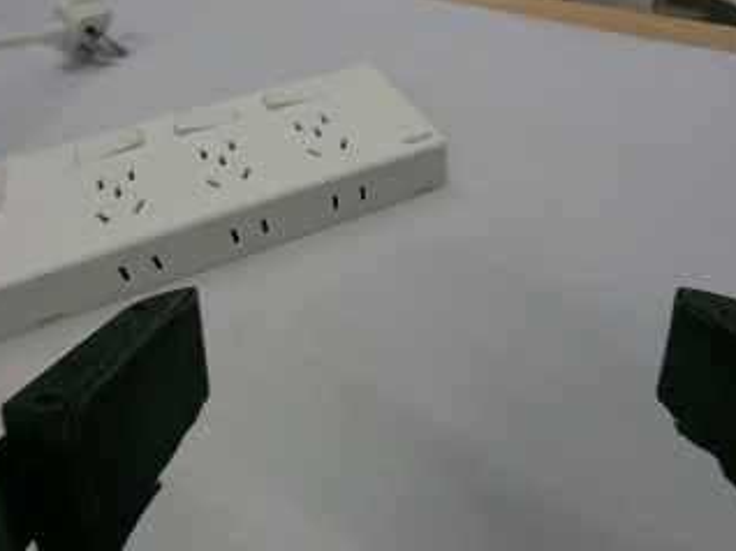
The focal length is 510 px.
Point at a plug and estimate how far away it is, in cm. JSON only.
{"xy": [77, 35], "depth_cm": 32.3}
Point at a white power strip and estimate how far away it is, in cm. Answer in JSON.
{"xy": [56, 230], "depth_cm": 19.1}
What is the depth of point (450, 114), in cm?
27.7
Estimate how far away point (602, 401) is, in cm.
16.0
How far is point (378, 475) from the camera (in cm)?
14.8
